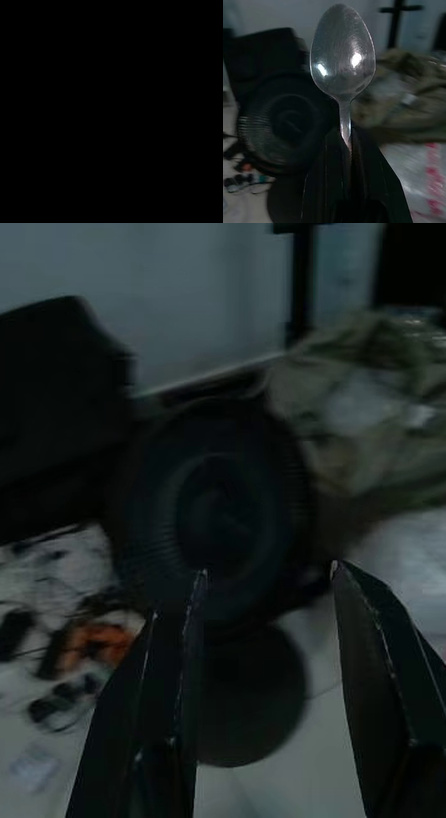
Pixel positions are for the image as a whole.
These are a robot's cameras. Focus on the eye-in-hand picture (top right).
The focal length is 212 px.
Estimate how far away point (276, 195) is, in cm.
88.8
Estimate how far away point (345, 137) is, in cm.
10.2
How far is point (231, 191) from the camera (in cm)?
93.2
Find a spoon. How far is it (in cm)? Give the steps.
Location: (342, 51)
Opposite edges: (314, 82), (369, 82)
Apparent size = 369 - 314 = 55 px
Real size ~ 3.2 cm
Depth = focal length * real size / apparent size = 212 * 3.2 / 55 = 12.3 cm
